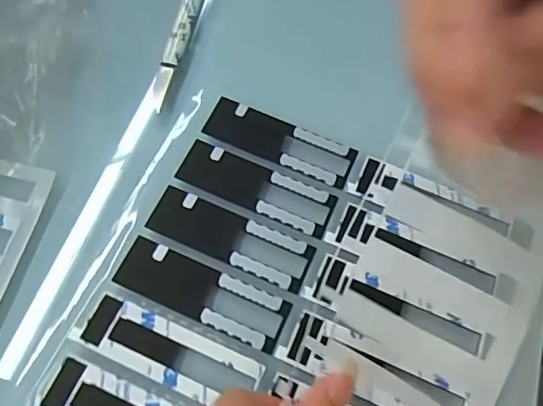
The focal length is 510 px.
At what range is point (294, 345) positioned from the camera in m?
0.244

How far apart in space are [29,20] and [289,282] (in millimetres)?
202

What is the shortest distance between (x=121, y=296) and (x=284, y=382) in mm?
89

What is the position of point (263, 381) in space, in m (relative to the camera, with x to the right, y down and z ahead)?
(-0.004, 0.083, 0.236)

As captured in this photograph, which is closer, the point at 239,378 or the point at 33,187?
the point at 239,378

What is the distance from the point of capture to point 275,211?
275mm

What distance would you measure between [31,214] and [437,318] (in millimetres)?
213

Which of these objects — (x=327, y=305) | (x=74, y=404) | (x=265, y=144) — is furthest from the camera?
(x=265, y=144)

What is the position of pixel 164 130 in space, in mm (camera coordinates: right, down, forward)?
(-62, -42, 298)

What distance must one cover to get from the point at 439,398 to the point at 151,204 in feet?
0.566

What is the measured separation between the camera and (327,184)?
0.285 metres

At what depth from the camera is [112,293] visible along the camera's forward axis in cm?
24.8

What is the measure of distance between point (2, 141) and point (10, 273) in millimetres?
77

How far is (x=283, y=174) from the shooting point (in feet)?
0.936

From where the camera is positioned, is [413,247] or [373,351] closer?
[373,351]

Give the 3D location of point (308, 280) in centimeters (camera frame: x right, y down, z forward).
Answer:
(1.9, 4.0, 25.9)

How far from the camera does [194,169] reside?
283 mm

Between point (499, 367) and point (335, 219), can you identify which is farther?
point (335, 219)

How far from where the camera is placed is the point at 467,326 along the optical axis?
24.9 centimetres

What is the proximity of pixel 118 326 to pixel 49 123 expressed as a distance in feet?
0.410

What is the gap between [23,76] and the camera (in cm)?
28.5

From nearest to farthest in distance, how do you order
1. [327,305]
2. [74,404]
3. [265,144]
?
1. [74,404]
2. [327,305]
3. [265,144]

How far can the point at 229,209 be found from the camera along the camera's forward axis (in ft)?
0.898
